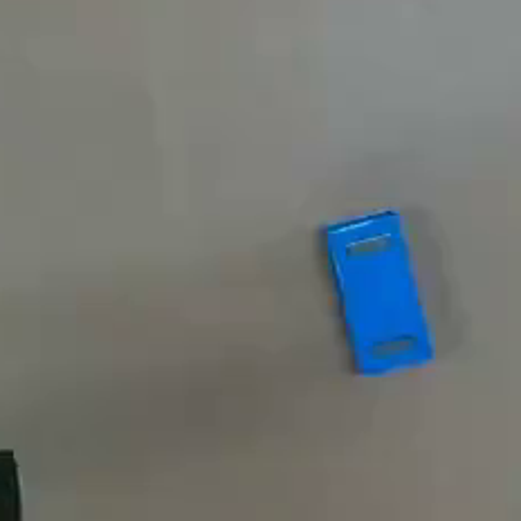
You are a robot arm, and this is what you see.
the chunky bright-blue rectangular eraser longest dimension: 0.11 m.
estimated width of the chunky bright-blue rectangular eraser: 0.05 m.
